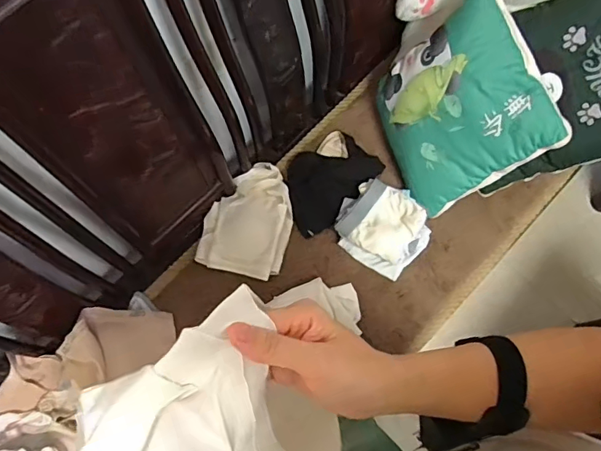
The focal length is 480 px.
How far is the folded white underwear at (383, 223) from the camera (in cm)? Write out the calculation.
Edges: (344, 202), (411, 263)
Actual size ≈ 18.9 cm
Size in pixels = sqrt((411 - 344)^2 + (263 - 202)^2) = 91 px
Distance from the camera = focal length * actual size / size in pixels = 480 * 18.9 / 91 = 99.7 cm
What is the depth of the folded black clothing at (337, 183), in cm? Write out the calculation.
Edges: (375, 156), (302, 236)
Actual size ≈ 23.4 cm
Size in pixels = sqrt((375 - 302)^2 + (236 - 156)^2) = 108 px
Distance from the camera = focal length * actual size / size in pixels = 480 * 23.4 / 108 = 104.0 cm
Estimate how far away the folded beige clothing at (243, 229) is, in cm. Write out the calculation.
Edges: (264, 163), (235, 274)
Actual size ≈ 24.3 cm
Size in pixels = sqrt((264 - 235)^2 + (274 - 163)^2) = 115 px
Distance from the camera = focal length * actual size / size in pixels = 480 * 24.3 / 115 = 101.4 cm
